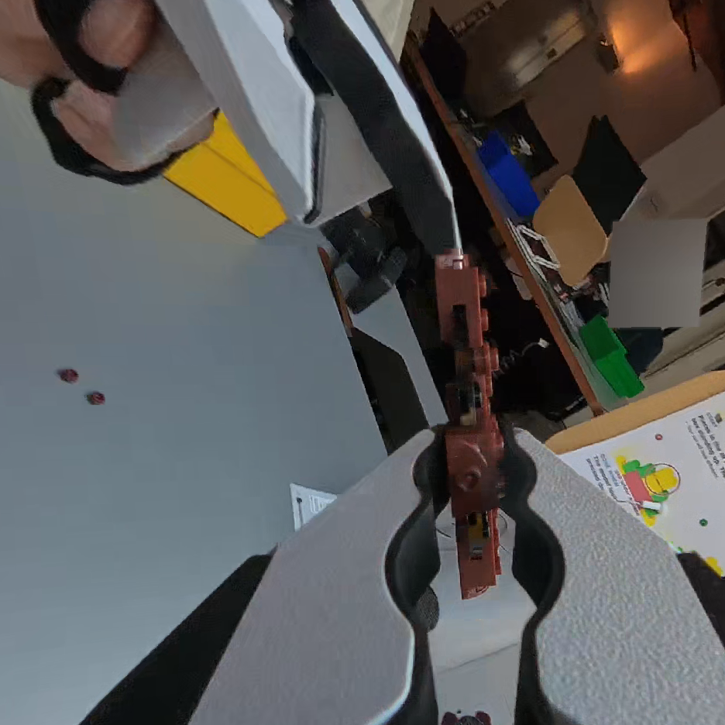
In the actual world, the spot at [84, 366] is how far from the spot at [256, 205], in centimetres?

28.8 centimetres

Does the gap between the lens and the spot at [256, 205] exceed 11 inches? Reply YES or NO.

YES

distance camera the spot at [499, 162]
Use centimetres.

259.5 centimetres

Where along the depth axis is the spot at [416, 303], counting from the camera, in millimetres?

2963 millimetres

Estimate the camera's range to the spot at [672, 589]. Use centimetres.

7.7 centimetres

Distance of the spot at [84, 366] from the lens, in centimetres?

41.6 centimetres

